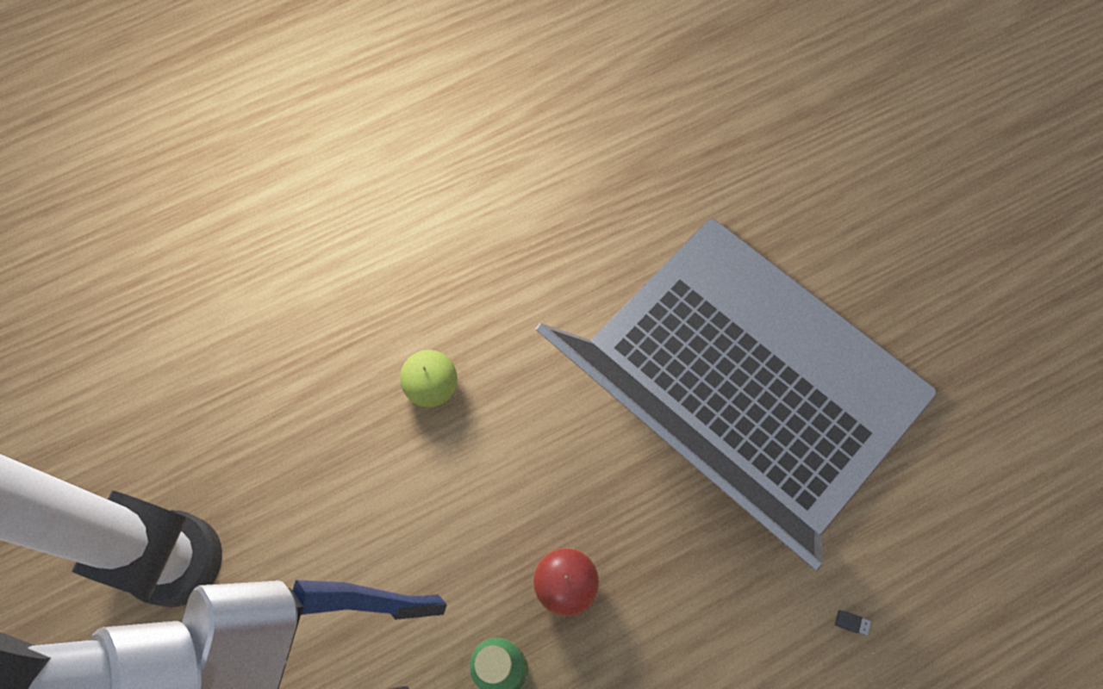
sensor-to-plug at [852, 623] distance - 0.919 meters.
which nearer the laptop at [754, 384] vs the bottle at [498, 665] - The bottle.
closer to viewer the point at [499, 665] vs the point at [195, 560] - The point at [499, 665].
range the bottle at [498, 665] to the laptop at [754, 384] - 0.407 meters.
sensor-to-point at [582, 114] distance - 1.143 meters.
the point at [42, 439] to the plug at [852, 623] straight line - 0.865 meters.
the point at [466, 391] z distance from camera - 1.020 meters.
